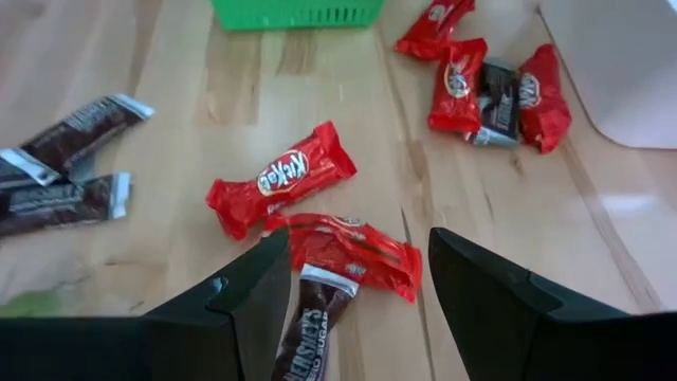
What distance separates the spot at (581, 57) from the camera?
259 mm
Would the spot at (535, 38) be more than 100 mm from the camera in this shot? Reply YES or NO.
YES
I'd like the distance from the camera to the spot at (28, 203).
183 mm
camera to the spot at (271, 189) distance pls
184 mm
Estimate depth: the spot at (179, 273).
180 mm
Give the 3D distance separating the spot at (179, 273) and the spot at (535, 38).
331 mm
